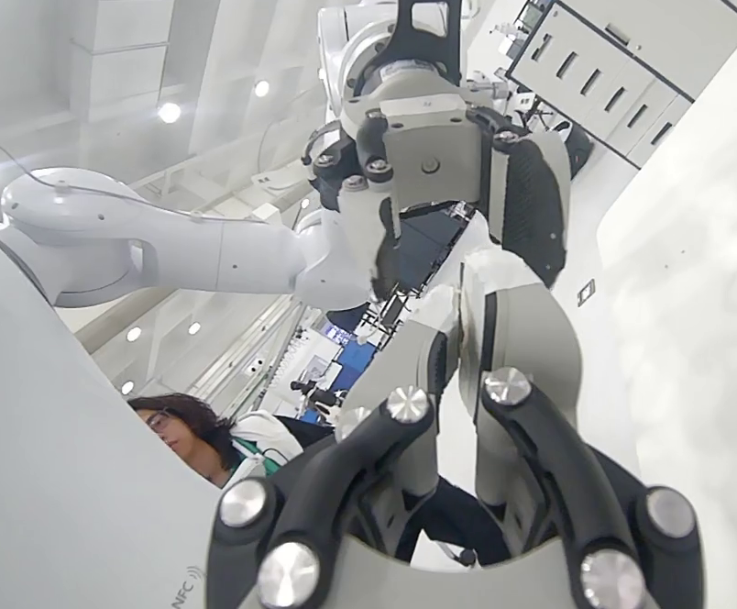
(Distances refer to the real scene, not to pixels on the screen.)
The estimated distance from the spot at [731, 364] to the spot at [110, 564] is 411 millimetres.
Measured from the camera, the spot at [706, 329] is 238 millimetres away.
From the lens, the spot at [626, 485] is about 73 millimetres away.
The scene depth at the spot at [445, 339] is 106 millimetres.
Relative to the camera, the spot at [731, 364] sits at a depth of 207 millimetres.
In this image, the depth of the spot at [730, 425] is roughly 191 millimetres.
